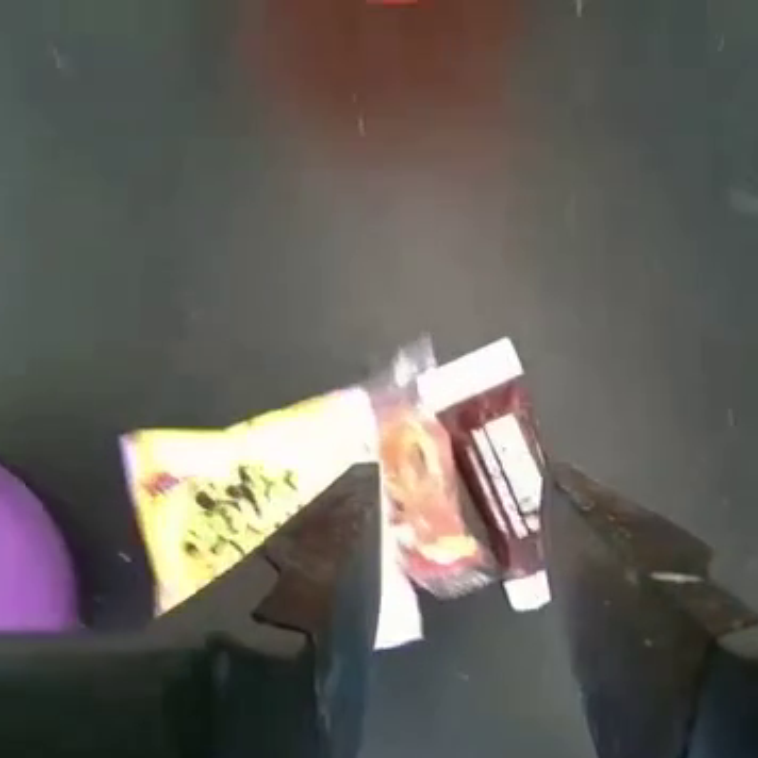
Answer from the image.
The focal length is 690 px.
<question>Quick one: lateral offset from the jaws to the yellow sour packet at pixel (222, 482)?</question>
<answer>left: 2.4 inches</answer>
<question>If we only count the gripper's forward direction, how far is the yellow sour packet at pixel (222, 482) from the fingertips?</question>
<answer>roughly 3.4 inches</answer>
